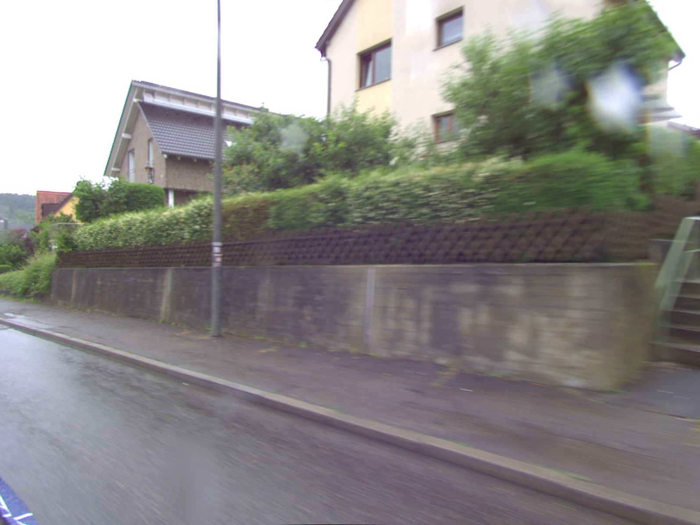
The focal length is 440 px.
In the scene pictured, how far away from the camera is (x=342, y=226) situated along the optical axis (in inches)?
291

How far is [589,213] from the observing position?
478 cm

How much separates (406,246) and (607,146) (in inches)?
110

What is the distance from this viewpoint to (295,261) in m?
7.90

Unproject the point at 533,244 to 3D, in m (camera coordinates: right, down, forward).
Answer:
(2.12, -0.20, 5.13)

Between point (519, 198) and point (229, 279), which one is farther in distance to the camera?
point (229, 279)

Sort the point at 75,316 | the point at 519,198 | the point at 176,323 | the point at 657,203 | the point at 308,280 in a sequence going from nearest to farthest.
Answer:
the point at 519,198 < the point at 657,203 < the point at 308,280 < the point at 176,323 < the point at 75,316

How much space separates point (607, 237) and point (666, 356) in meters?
2.03

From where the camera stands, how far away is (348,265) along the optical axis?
23.0ft

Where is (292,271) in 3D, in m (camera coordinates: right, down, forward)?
(-0.98, 0.15, 7.45)

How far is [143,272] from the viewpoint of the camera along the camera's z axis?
10800 mm

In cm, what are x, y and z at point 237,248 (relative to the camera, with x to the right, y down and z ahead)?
(-223, -27, 855)

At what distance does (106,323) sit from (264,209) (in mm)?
6010

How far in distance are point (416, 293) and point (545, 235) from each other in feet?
5.73

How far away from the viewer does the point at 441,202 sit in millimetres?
6013

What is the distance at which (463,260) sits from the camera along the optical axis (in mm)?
6115

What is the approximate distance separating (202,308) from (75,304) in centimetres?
724

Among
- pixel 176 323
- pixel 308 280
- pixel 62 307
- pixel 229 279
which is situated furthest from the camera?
pixel 62 307

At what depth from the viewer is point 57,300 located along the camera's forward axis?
14.6 metres

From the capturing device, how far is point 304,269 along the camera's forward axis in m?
7.41

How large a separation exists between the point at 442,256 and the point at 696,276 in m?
3.86

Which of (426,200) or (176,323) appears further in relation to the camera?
(176,323)
